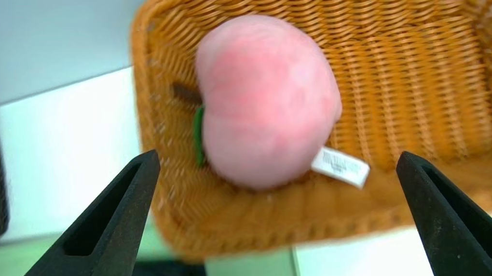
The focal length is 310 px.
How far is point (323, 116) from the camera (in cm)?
22.0
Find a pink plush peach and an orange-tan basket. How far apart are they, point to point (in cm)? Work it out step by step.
Pink plush peach: at (267, 100), depth ≈ 19.5 cm
Orange-tan basket: at (420, 87), depth ≈ 25.7 cm
Offset across the image ≈ 13.3 cm
Depth offset = 25.7 - 19.5 = 6.2 cm
Straight-line distance = √(offset across the image² + depth offset²) = √(13.3² + 6.2²) = 14.7 cm
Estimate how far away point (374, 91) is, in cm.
26.6
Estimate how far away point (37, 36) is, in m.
0.265
